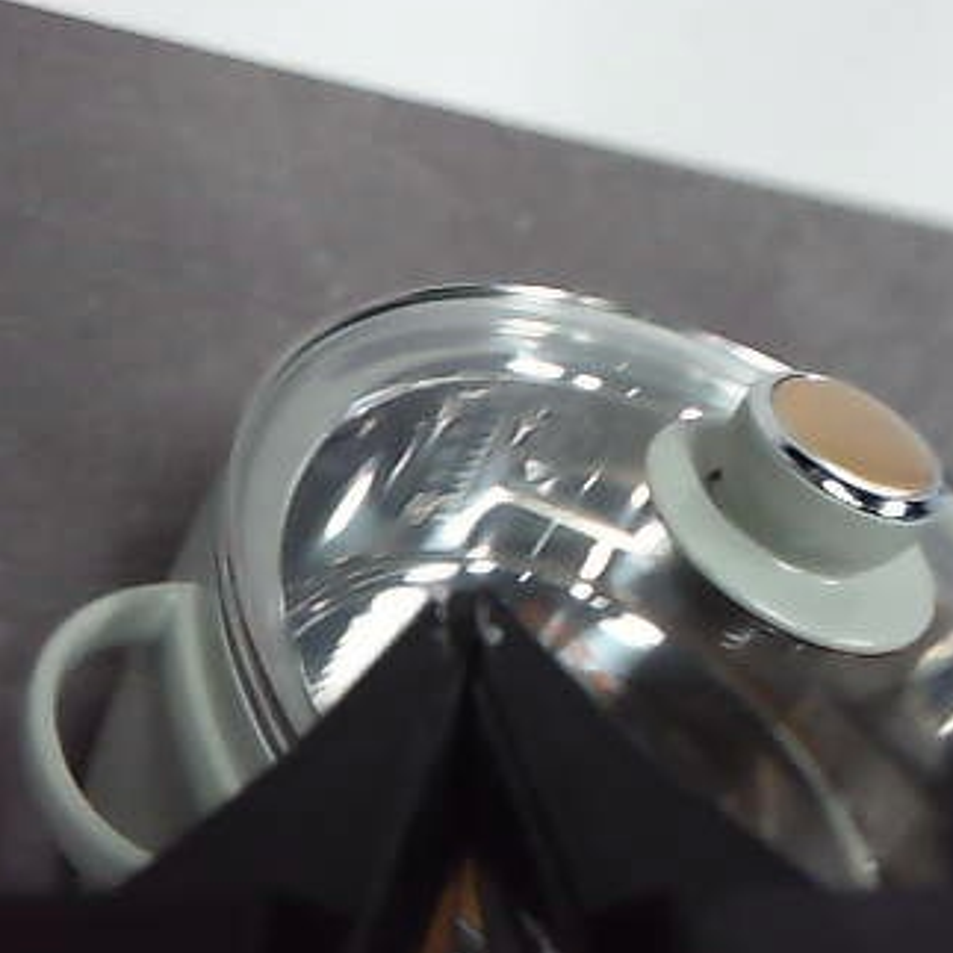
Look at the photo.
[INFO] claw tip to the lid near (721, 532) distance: 16.0 centimetres
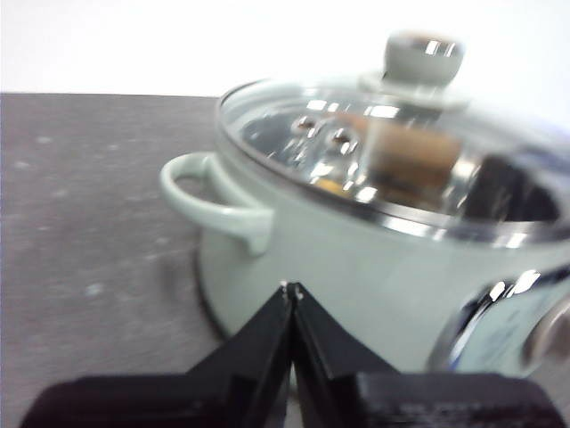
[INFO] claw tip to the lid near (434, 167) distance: 23.3 centimetres
